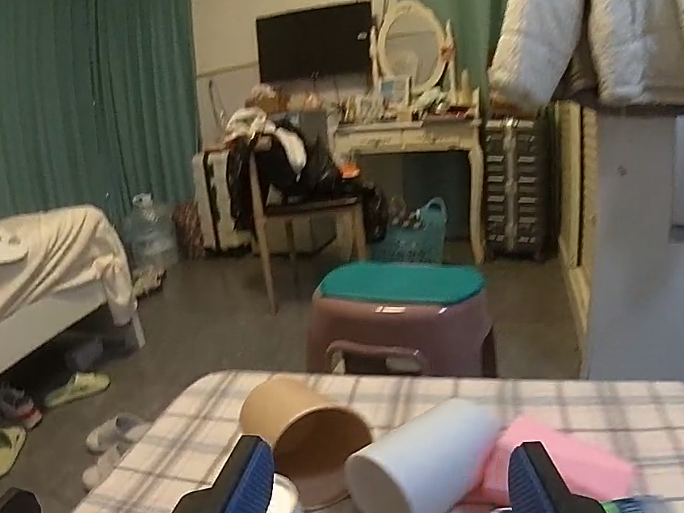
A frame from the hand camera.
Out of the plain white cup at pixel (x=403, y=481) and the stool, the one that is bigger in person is the stool.
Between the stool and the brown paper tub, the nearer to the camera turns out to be the brown paper tub.
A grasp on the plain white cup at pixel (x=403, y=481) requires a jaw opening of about 6.5 centimeters.
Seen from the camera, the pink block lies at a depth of 29.9 centimeters.
